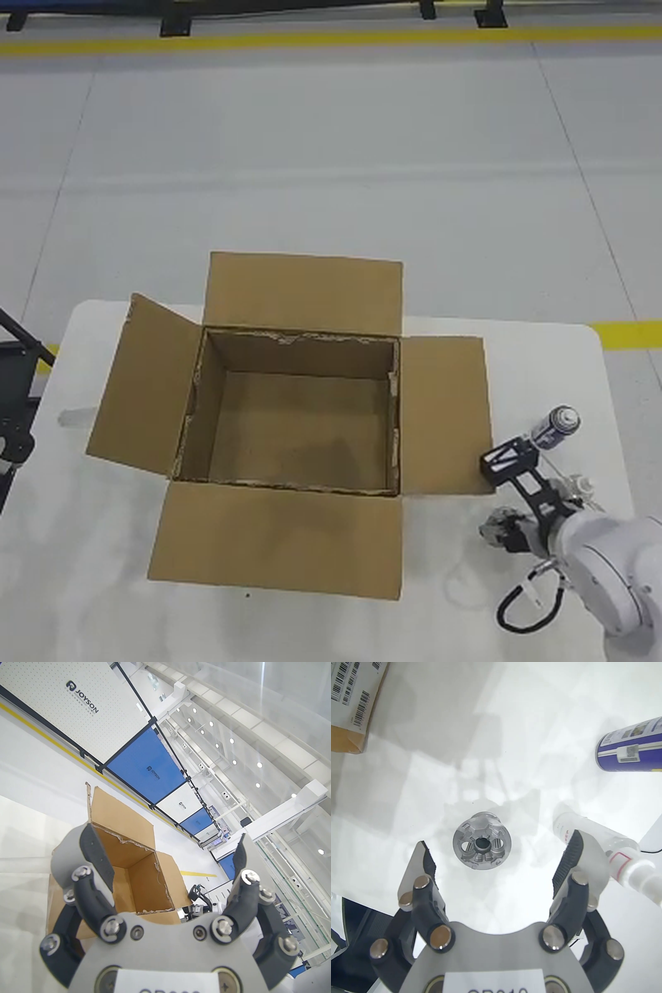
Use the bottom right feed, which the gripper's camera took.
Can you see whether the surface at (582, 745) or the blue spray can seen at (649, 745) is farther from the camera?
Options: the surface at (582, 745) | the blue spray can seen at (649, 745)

the surface at (582, 745)

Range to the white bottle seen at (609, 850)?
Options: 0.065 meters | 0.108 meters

0.108 meters

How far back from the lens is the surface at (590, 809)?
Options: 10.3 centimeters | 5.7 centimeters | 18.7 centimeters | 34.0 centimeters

18.7 centimeters

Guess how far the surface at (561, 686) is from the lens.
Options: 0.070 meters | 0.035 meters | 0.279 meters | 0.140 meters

0.140 meters

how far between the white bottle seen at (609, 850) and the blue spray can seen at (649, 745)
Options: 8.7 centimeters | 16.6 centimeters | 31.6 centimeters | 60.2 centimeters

8.7 centimeters

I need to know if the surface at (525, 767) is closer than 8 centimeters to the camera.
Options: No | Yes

No

